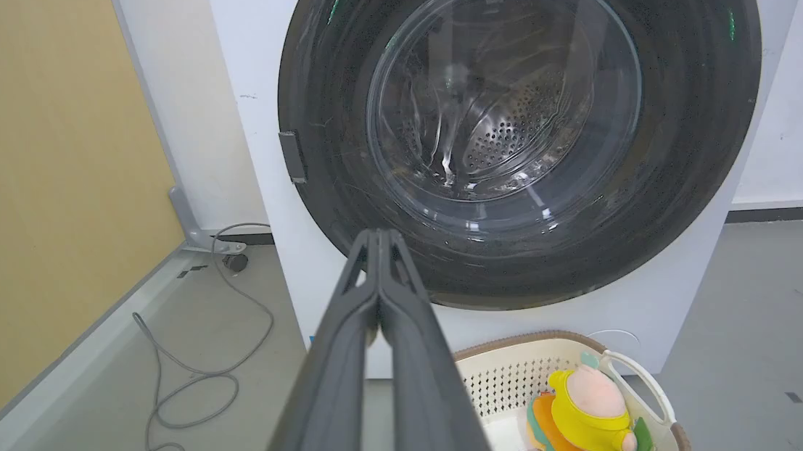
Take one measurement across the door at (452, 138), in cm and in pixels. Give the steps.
Actual size ≈ 48.6 cm
Opposite edges: (280, 138), (744, 138)
Apparent size = 744 - 280 = 464 px
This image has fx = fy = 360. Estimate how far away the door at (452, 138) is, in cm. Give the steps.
Depth = focal length × actual size / apparent size = 360 × 48.6 / 464 = 37.7 cm
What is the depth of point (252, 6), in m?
0.371
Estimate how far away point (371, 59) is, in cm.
39.6
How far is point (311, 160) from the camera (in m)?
0.418
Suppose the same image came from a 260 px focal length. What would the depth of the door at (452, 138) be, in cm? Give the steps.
Depth = focal length × actual size / apparent size = 260 × 48.6 / 464 = 27.2 cm
